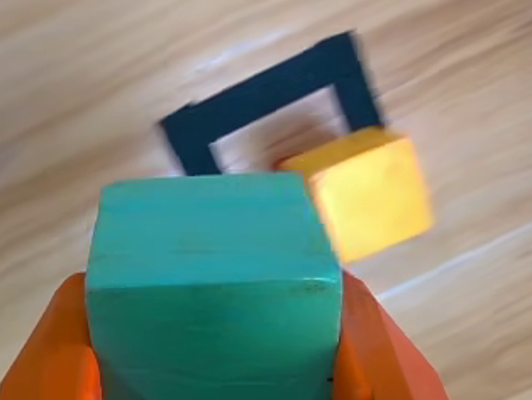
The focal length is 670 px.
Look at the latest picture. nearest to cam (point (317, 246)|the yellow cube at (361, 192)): Point (317, 246)
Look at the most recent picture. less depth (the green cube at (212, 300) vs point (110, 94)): The green cube at (212, 300)
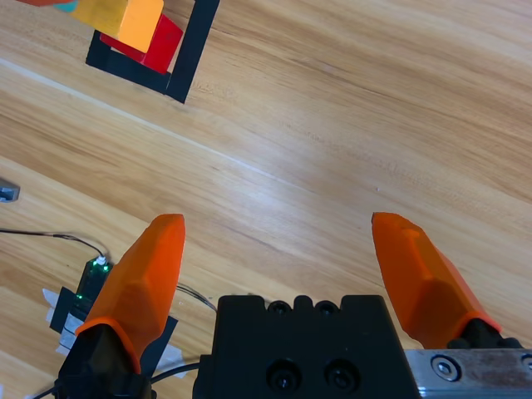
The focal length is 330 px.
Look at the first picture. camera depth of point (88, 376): 0.111 meters
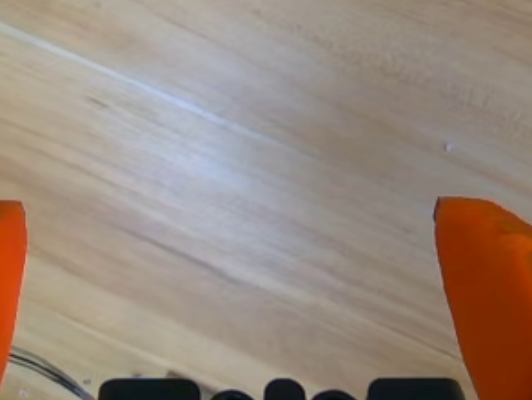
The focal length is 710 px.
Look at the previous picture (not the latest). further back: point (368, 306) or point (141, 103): Point (141, 103)
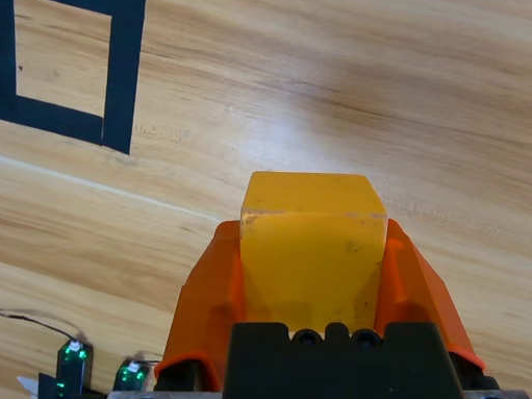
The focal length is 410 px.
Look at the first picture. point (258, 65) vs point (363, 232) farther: Point (258, 65)
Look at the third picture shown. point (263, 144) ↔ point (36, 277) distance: 0.119 meters
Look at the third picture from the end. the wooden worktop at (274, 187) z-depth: 0.292 meters
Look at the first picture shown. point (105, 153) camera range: 0.314 meters
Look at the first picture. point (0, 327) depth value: 0.315 meters
